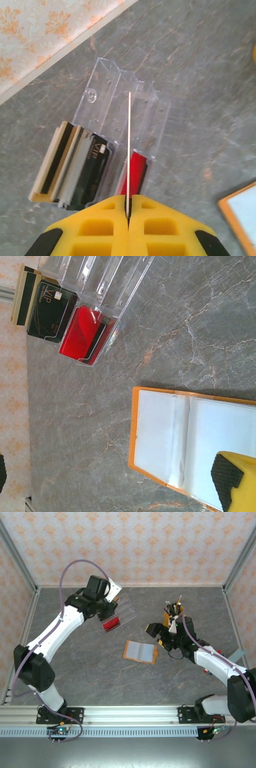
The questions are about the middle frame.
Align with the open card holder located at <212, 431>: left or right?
right
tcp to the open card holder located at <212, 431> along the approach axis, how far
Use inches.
3
